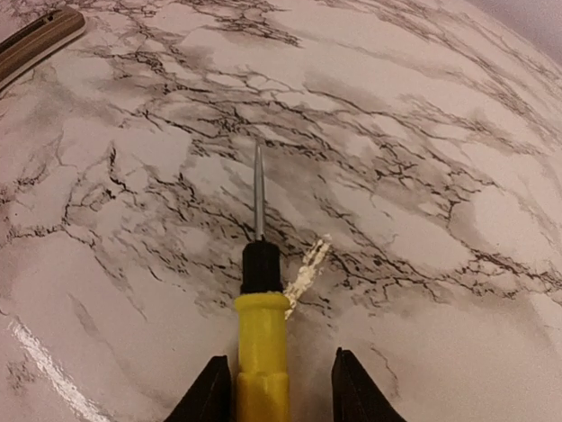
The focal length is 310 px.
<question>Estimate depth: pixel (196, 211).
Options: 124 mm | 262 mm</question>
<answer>124 mm</answer>
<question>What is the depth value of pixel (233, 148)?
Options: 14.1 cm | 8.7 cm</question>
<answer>14.1 cm</answer>
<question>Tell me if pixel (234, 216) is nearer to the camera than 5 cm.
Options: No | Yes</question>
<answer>No</answer>
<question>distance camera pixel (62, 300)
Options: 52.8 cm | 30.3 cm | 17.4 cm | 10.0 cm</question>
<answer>10.0 cm</answer>
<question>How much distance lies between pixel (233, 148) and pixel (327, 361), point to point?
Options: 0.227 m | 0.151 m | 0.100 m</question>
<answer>0.100 m</answer>
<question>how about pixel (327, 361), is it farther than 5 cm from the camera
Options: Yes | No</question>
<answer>Yes</answer>
